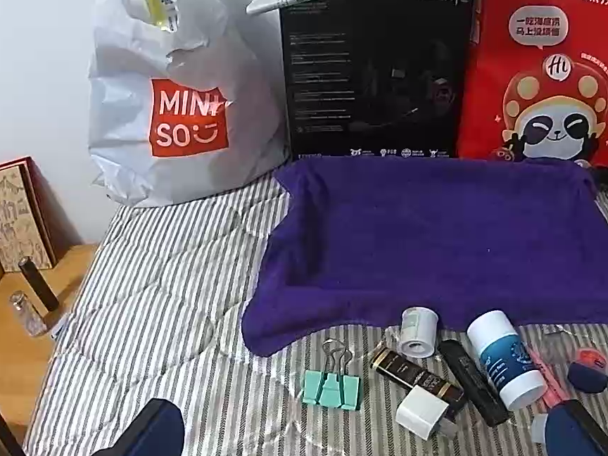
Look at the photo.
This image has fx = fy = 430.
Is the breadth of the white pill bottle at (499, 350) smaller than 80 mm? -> Yes
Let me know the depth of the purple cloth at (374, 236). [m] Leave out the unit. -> 0.441
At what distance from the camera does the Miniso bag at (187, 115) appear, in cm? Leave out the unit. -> 39.0
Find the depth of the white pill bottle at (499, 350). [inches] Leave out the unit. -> 12.4
